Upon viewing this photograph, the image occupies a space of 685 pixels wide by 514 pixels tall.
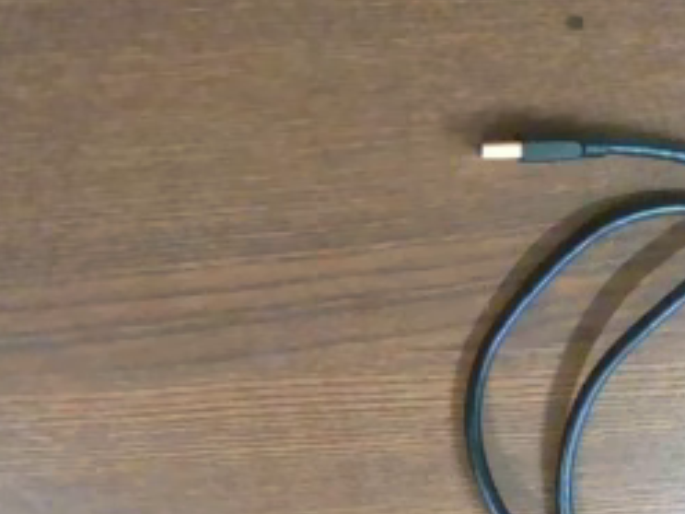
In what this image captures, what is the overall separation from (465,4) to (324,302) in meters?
0.10

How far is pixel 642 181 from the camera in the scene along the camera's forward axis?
0.921 feet

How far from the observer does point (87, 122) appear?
0.932 feet

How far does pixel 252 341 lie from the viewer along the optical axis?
285 millimetres

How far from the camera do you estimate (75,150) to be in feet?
0.93

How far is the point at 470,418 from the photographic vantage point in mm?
280

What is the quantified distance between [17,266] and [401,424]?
129mm

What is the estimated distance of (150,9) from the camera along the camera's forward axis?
283 mm

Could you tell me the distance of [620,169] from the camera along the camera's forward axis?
0.921 feet

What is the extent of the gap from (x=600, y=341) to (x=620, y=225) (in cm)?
3.8

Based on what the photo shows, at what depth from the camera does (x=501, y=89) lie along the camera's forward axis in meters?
0.28

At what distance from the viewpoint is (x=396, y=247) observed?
0.928 ft

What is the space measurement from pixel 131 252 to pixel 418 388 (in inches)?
3.91

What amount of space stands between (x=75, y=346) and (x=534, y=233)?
14.8cm

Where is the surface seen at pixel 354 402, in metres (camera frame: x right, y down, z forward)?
(0.005, 0.046, 0.284)

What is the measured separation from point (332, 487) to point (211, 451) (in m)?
0.04

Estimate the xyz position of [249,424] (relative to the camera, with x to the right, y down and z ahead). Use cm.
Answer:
(-2.9, 5.3, 28.5)

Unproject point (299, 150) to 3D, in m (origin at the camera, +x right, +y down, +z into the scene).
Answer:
(-0.013, -0.033, 0.283)
